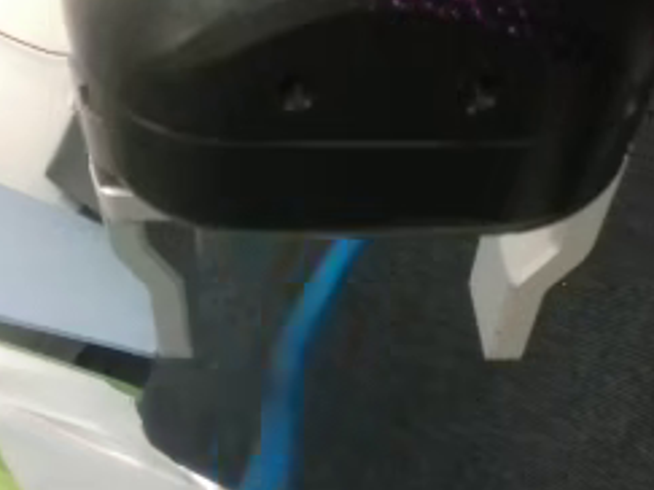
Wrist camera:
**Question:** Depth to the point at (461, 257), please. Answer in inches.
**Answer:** About 33.2 in.

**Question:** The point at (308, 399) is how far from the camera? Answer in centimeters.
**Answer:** About 84.5 cm.

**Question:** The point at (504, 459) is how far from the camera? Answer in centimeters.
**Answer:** About 75.0 cm.

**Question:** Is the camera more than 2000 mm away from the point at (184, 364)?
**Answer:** Nope.

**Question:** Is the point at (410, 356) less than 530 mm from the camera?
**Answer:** Nope.

